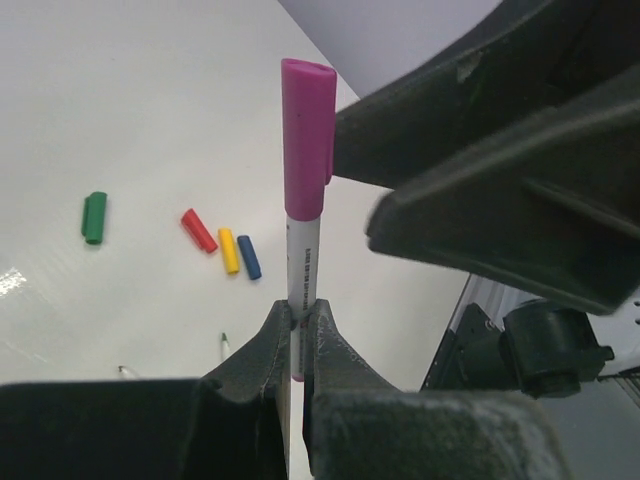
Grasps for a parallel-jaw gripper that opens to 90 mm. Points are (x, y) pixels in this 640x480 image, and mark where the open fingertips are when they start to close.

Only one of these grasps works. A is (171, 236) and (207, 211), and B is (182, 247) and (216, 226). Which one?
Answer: A

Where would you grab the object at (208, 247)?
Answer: [[172, 244], [216, 218]]

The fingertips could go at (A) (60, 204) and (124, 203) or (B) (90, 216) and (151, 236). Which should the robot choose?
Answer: A

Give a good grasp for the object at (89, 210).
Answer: [[88, 257], [97, 185]]

